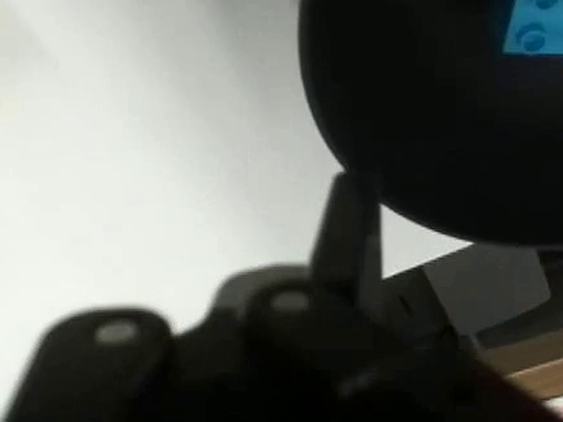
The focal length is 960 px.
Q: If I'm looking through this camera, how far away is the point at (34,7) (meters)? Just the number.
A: 0.294
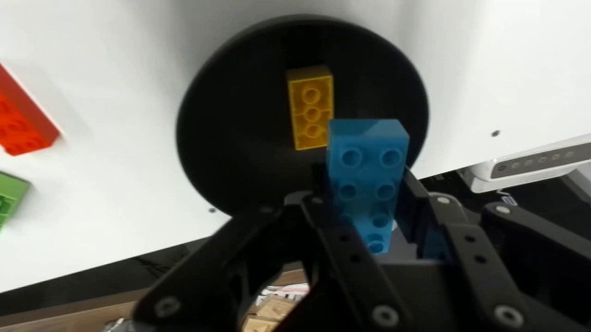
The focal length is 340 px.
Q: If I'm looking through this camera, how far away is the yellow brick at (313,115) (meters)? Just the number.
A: 0.247
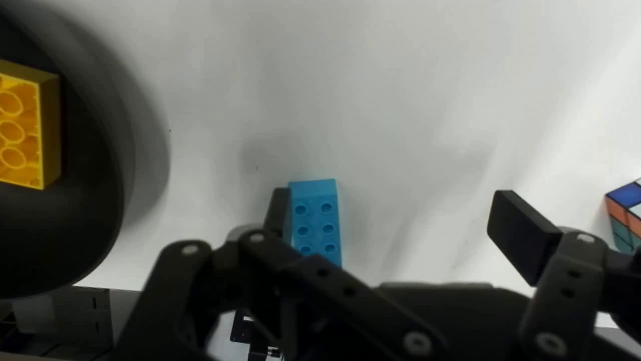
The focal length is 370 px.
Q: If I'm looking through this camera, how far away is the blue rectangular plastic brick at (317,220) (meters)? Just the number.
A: 0.212
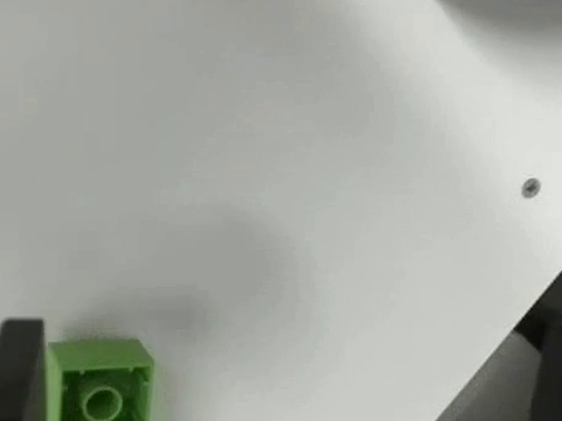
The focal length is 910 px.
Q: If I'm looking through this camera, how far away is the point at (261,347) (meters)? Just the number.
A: 0.329
